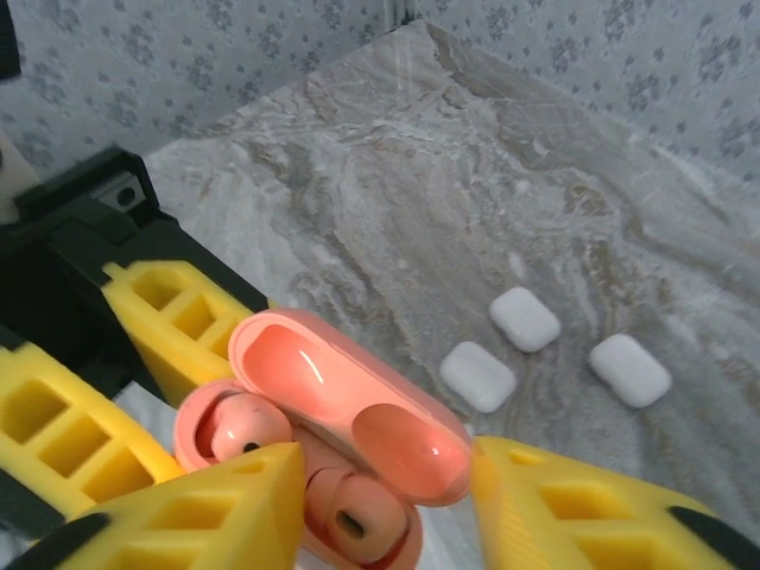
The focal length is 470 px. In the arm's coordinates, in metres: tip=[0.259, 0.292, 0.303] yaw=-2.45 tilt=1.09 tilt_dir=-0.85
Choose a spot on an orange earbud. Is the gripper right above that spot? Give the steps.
Orange earbud: at (244, 424)
Spot straight below the gripper: (387, 463)
Gap right in the image ≈ -0.028 m
Gap up in the image ≈ 0.006 m
Image right, in the arm's axes = (cos(yaw), sin(yaw)) = (cos(-2.45), sin(-2.45)) = (-0.770, -0.638)
Image up, in the arm's axes = (-sin(yaw), cos(yaw)) = (0.638, -0.770)
Move = gap right × image right + gap up × image up = -0.028 × (-0.770, -0.638) + 0.006 × (0.638, -0.770) = (0.025, 0.013) m
Target = tip + move = (0.259, 0.292) + (0.025, 0.013) = (0.284, 0.305) m
Length of the move = √(0.025² + 0.013²) = 0.028 m
Lined up (within 0.02 m)? 0.028 ≥ 0.02, so no
